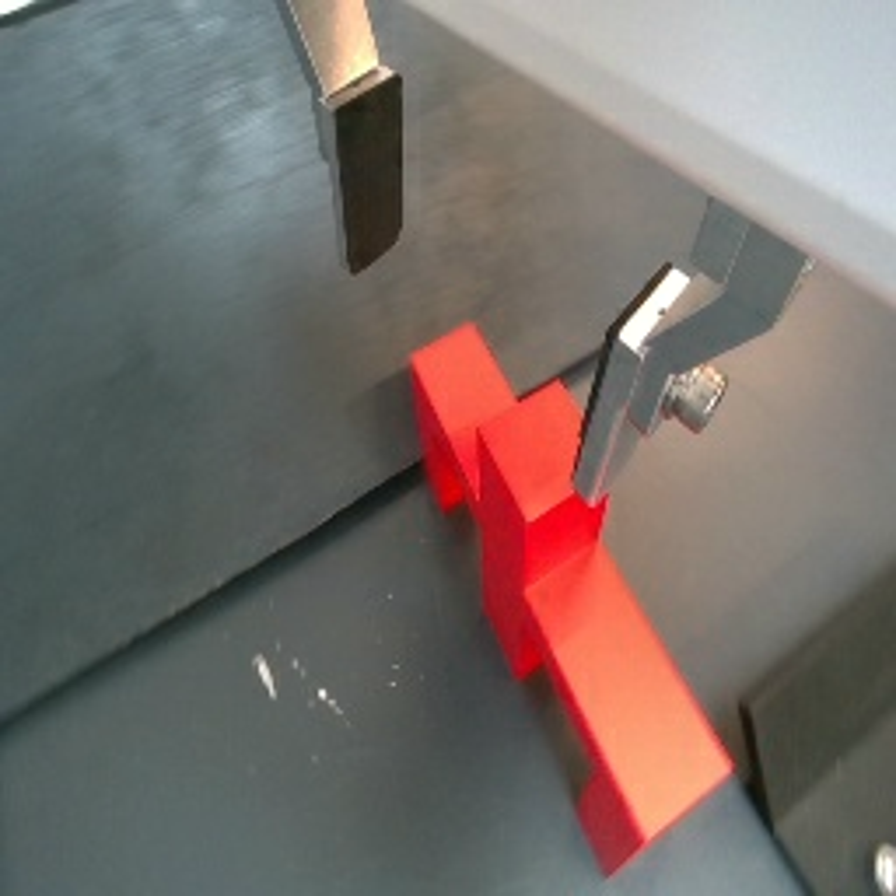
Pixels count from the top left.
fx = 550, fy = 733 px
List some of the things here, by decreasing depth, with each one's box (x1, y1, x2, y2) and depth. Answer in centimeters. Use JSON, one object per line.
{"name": "red plastic block", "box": [410, 326, 514, 511], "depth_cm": 22.3}
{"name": "red plastic block", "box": [525, 546, 732, 872], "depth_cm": 15.6}
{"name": "red plastic block", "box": [480, 382, 606, 679], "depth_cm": 15.6}

